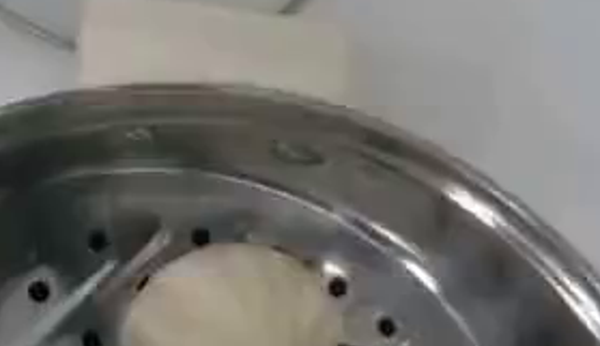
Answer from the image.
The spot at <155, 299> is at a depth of 19.4 centimetres.
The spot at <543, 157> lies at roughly 48.0 centimetres from the camera.
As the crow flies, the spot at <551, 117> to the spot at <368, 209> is 30.4 centimetres.
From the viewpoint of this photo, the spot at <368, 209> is 22.4 centimetres away.
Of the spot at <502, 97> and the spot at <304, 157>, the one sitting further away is the spot at <502, 97>.
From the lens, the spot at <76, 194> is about 21.5 centimetres away.
